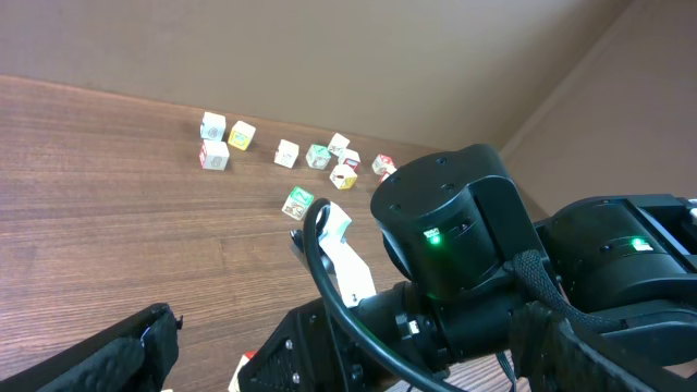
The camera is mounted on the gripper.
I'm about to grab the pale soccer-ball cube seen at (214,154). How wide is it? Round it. 4 cm
